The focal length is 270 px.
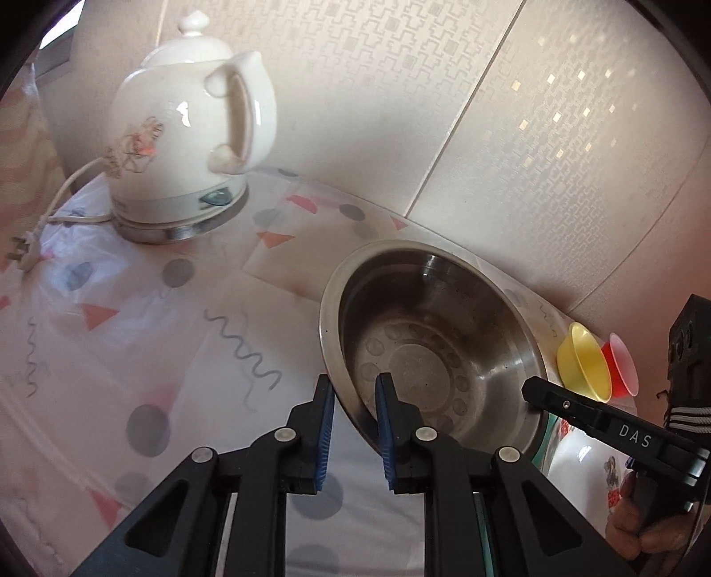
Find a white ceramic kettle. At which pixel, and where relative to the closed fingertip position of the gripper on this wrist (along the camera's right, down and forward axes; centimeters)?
(187, 147), offset (-11.7, -14.9, 1.0)

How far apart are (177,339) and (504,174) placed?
1.201 ft

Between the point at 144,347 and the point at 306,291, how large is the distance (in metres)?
0.128

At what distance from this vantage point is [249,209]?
0.795ft

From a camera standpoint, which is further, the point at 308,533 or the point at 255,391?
the point at 255,391

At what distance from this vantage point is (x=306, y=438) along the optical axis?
3.06 inches

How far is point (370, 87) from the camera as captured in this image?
0.700 feet

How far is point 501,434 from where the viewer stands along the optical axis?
149 millimetres

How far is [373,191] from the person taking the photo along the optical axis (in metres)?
0.314

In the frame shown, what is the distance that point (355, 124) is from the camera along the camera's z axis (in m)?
0.249

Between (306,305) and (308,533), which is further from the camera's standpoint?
(306,305)

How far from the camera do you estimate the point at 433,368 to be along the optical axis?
19.0 centimetres

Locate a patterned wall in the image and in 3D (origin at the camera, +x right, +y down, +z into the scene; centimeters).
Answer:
(489, 111), at (14.6, -21.4, 21.0)

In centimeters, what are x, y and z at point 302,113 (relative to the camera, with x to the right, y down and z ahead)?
(-5.7, -21.9, 24.2)

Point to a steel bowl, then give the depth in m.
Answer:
(436, 337), 0.203 m

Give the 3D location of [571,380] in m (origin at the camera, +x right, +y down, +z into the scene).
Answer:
(0.255, 0.083, 0.237)

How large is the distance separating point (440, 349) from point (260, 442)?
15.8cm

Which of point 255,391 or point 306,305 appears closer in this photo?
point 255,391

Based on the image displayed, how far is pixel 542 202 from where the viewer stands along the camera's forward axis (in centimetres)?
27.7

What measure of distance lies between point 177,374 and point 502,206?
1.250ft
